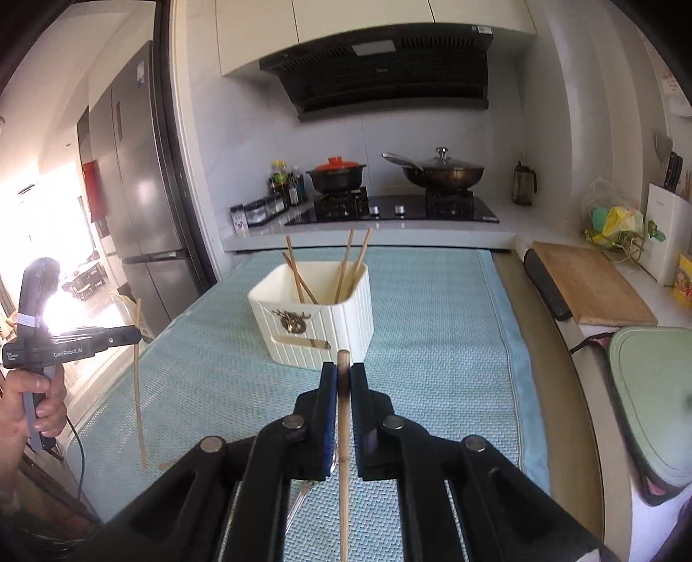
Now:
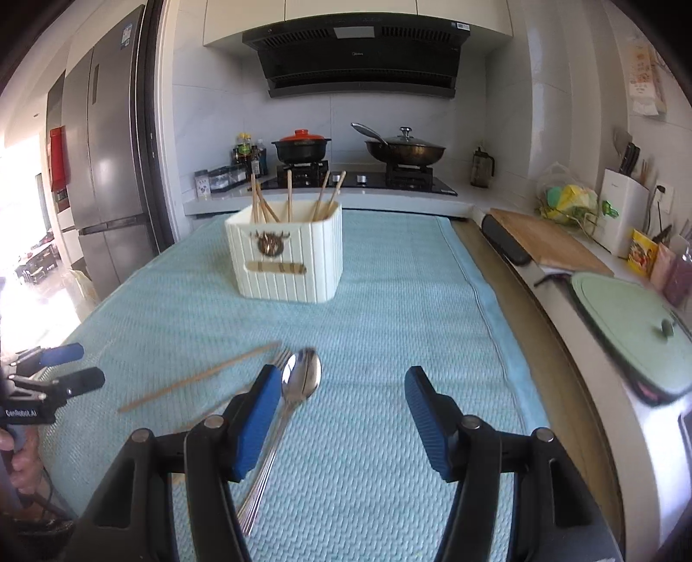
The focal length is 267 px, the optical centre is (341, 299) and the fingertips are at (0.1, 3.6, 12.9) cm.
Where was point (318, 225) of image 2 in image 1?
[338, 307]
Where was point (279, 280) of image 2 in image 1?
[306, 352]
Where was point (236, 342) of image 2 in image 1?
[265, 414]
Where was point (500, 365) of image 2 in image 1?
[518, 450]
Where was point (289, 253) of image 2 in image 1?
[312, 331]
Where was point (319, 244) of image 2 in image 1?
[341, 323]
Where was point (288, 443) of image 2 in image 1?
[302, 516]
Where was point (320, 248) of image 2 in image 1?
[342, 327]
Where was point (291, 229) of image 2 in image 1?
[312, 311]
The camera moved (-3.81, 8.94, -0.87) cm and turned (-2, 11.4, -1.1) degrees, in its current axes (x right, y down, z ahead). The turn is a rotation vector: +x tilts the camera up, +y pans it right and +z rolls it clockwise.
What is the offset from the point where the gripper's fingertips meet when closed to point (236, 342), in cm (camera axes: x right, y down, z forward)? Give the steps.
Match in image 1: (265, 414)
Lens distortion: too large to triangulate
Estimated depth ≈ 32.0 cm
Right of the camera ≈ -13.4 cm
Down from the camera ≈ 5.6 cm
Offset = (right, down, depth) - fingertips = (-13.4, 5.6, 32.0) - (0.1, 3.6, 12.9) = (-13.5, 2.0, 19.1) cm
Would the fingertips close on that exact spot? no
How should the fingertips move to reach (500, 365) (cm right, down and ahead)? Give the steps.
Match in image 1: (518, 450)
Lens distortion: too large to triangulate
Estimated depth ≈ 27.4 cm
Right of the camera ≈ 19.3 cm
Down from the camera ≈ 8.1 cm
Offset = (right, down, depth) - fingertips = (19.3, 8.1, 27.4) - (0.1, 3.6, 12.9) = (19.2, 4.5, 14.5) cm
Would the fingertips close on that exact spot? no
